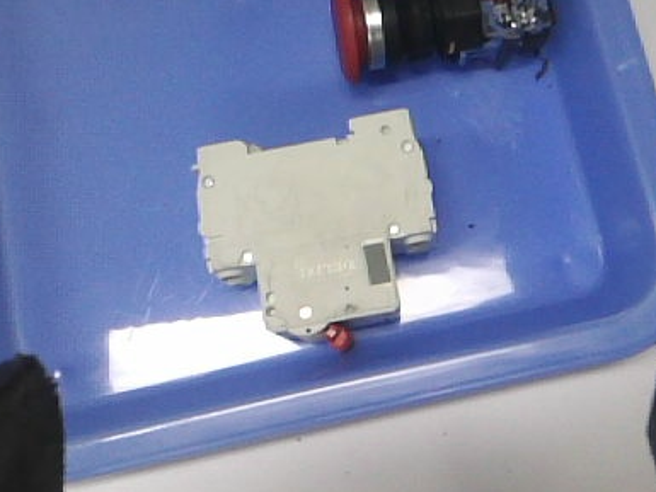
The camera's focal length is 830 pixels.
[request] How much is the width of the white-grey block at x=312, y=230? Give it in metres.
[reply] About 0.076 m, judging by the image.
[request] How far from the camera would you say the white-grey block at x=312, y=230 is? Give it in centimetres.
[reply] Its depth is about 27.0 cm.
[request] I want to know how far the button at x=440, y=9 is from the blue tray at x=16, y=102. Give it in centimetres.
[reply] ~16.6 cm
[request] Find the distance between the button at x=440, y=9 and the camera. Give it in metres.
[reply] 0.291 m, roughly.
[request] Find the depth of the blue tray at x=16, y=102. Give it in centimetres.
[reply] The blue tray at x=16, y=102 sits about 32.4 cm away.
